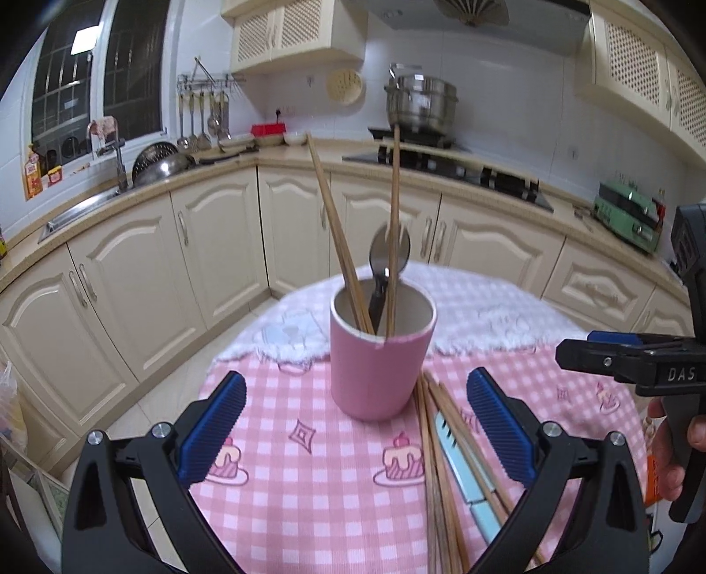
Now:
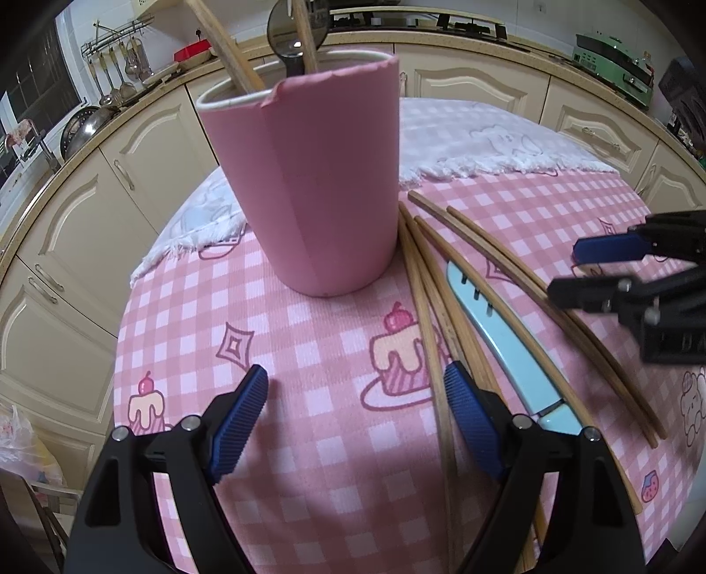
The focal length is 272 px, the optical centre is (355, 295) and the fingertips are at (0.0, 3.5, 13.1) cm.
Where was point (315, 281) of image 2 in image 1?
[360, 411]
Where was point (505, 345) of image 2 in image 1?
[457, 464]
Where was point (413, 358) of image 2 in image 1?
[405, 462]
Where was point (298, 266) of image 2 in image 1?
[356, 403]
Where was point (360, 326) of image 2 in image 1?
[379, 441]
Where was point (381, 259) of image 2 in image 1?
[399, 408]
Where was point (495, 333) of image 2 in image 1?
[454, 457]
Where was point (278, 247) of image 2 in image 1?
[349, 392]
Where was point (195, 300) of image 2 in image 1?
[275, 397]
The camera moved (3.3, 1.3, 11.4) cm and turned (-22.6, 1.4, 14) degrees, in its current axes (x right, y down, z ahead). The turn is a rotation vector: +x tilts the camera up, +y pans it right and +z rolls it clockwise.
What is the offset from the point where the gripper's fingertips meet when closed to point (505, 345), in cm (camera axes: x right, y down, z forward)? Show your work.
In image 1: (457, 464)
Lens distortion: too large to triangulate
Depth ≈ 11.8 cm
Right of the camera ≈ 7.4 cm
Down from the camera ≈ 2.5 cm
Offset = (right, down, depth) - fingertips = (7.4, 2.5, 11.8) - (0.0, 3.5, 13.1) = (7.4, -1.0, -1.3) cm
Between the fingers? no
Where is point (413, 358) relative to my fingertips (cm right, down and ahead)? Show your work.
In image 1: (405, 462)
Lens distortion: too large to triangulate
Depth ≈ 12.7 cm
Right of the camera = (x - centre x) · depth / focal length = (413 - 355) · 12.7 / 272 = 2.7 cm
Down from the camera = (y - centre y) · depth / focal length = (358 - 295) · 12.7 / 272 = 2.9 cm
Offset = (right, down, depth) - fingertips = (2.7, 2.9, 12.7) - (0.0, 3.5, 13.1) = (2.7, -0.6, -0.4) cm
Between the fingers? maybe
